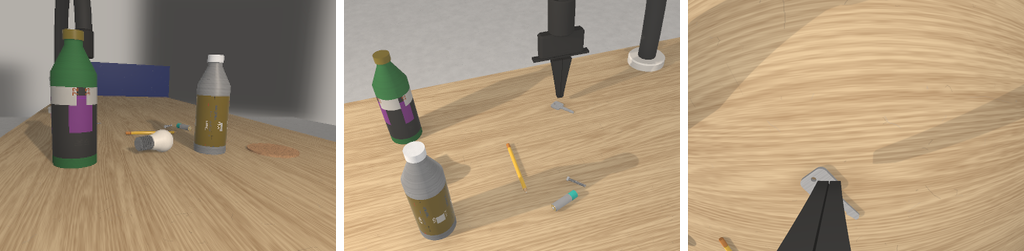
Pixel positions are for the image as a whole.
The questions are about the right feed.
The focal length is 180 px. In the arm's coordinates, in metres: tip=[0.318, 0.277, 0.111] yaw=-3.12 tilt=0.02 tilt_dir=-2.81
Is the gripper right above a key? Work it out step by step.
Key: at (825, 176)
Going straight down, the gripper lands at: (831, 172)
Offset right in the image ≈ -0.005 m
Offset up in the image ≈ -0.002 m
Image right, in the arm's axes = (cos(yaw), sin(yaw)) = (cos(-3.12), sin(-3.12)) = (-1.000, -0.022)
Image up, in the arm's axes = (-sin(yaw), cos(yaw)) = (0.022, -1.000)
Move = offset right × image right + offset up × image up = -0.005 × (-1.000, -0.022) + (-0.002) × (0.022, -1.000) = (0.005, 0.002) m
New position = tip + move = (0.318, 0.277) + (0.005, 0.002) = (0.323, 0.279) m
Length of the move = √(0.005² + 0.002²) = 0.005 m
Lined up (within 0.02 m)? 0.005 < 0.02, so yes
